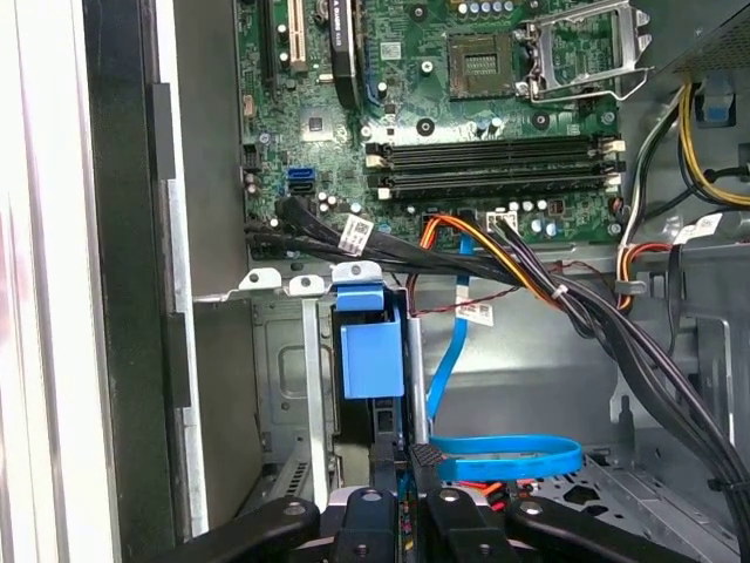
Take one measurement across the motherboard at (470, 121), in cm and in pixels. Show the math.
True size ≈ 24.4 cm
Endpoints: (243, 121), (616, 121)
Size in the image = 616 - 243 = 373 px
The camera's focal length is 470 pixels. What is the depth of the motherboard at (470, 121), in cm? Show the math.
Distance = focal length × true size / size in the image = 470 × 24.4 / 373 = 30.7 cm
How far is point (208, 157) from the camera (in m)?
0.23
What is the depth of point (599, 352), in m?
0.32
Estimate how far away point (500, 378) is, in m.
0.32
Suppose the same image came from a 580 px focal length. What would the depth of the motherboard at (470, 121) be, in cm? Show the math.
Distance = focal length × true size / size in the image = 580 × 24.4 / 373 = 37.9 cm
